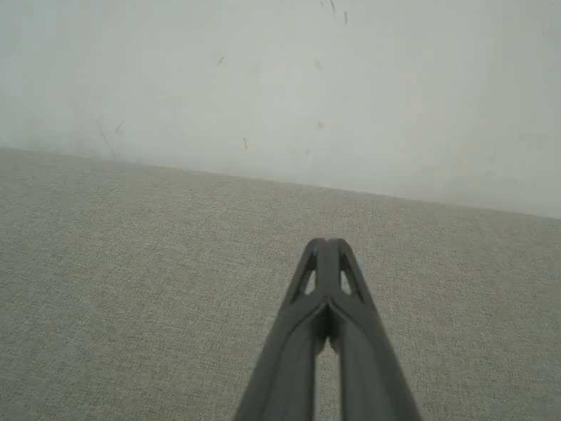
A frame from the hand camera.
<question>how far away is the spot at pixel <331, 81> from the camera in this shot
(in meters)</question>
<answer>0.506 meters</answer>
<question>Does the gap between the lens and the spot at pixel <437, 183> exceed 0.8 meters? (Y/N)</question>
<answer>N</answer>
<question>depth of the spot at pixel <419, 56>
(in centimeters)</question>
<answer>45.3 centimeters</answer>
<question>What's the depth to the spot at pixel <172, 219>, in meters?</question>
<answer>0.390 meters</answer>
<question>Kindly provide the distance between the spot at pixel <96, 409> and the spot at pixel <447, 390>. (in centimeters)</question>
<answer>22.3 centimeters</answer>
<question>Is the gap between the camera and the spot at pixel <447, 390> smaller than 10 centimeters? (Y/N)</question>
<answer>N</answer>
